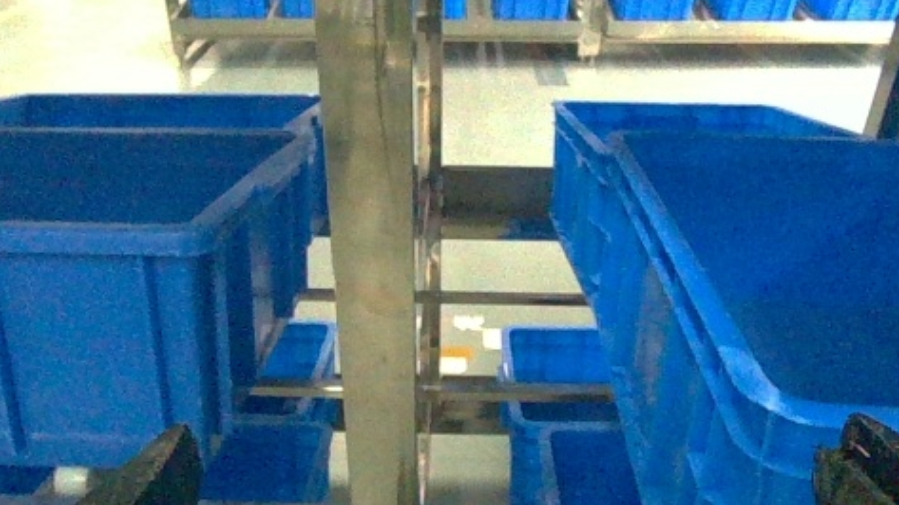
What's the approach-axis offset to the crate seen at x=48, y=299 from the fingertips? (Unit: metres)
Looks like 0.314 metres.
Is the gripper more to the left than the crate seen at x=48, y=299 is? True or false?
false
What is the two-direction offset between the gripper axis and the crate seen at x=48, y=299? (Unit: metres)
Shift 0.252 metres left and 0.187 metres down.
